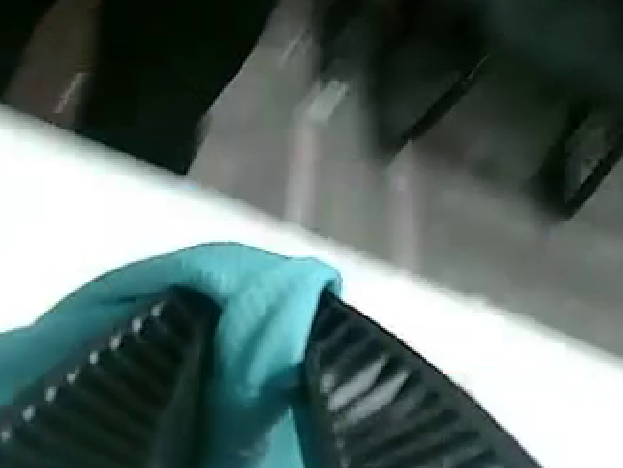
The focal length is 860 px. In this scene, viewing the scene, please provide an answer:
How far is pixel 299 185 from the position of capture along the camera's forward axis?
175.7 cm

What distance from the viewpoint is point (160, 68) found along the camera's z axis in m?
0.976

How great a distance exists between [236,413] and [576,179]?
7.057 feet

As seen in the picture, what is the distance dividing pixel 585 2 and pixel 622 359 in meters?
0.813

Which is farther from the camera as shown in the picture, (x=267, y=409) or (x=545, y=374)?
(x=545, y=374)

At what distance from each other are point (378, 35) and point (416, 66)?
0.476 feet

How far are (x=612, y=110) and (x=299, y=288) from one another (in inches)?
73.00

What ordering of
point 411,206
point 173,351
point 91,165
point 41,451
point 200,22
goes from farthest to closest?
point 411,206 → point 200,22 → point 91,165 → point 173,351 → point 41,451

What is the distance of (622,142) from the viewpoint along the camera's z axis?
192.4 cm

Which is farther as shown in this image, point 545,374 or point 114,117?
point 114,117

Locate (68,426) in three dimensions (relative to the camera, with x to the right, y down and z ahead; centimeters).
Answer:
(-2.7, 2.1, 9.8)

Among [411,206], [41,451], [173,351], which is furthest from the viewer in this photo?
[411,206]

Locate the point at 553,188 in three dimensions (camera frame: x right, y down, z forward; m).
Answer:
(0.599, -0.112, 2.145)

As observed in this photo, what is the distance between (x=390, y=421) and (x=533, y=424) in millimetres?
483

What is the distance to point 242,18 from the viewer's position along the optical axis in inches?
37.06

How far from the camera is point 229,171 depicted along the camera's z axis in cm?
168.6

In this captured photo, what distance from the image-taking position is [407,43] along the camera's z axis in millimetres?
2203

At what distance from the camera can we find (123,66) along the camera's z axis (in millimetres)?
987

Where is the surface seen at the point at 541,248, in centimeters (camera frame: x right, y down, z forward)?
(52.6, 3.2, 198.7)

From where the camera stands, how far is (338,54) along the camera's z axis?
2.147 m

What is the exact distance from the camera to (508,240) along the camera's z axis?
1954mm

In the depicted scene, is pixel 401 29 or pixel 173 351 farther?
pixel 401 29

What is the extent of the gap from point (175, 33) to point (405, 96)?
4.137ft
